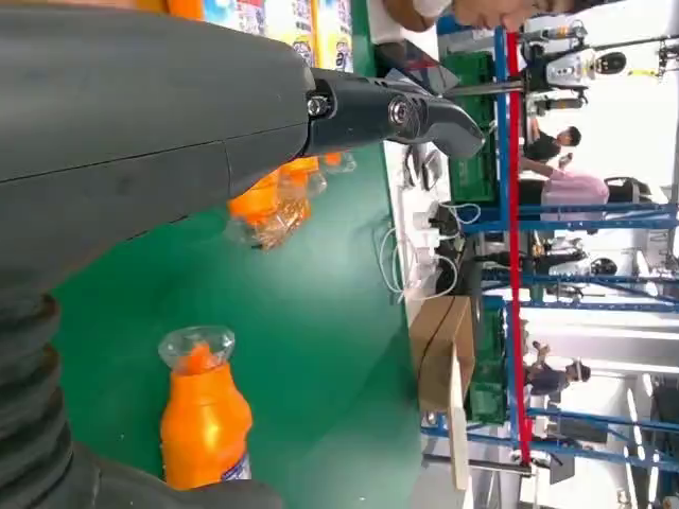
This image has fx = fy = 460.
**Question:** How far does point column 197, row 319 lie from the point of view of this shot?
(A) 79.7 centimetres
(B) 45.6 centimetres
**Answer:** (B)

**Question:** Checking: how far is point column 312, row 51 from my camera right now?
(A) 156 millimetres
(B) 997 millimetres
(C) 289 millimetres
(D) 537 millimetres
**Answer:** (D)

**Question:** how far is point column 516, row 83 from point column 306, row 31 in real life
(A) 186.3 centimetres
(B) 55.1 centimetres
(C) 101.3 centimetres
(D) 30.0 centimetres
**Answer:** (A)

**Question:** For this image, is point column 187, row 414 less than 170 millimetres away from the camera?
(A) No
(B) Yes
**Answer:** (A)

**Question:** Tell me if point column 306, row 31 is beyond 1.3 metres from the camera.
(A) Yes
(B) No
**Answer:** (B)

